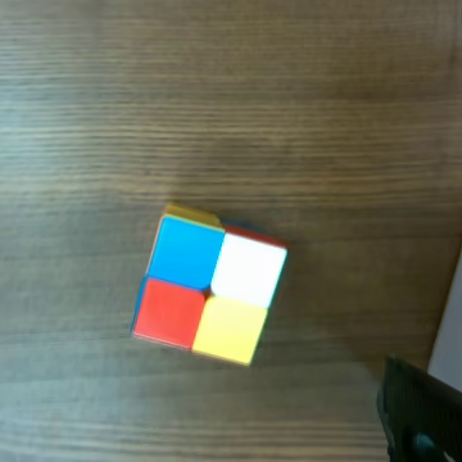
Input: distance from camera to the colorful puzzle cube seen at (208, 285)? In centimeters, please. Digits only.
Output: 15.9
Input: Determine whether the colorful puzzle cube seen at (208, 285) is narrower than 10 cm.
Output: yep
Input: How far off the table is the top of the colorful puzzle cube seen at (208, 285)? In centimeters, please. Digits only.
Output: 5.1
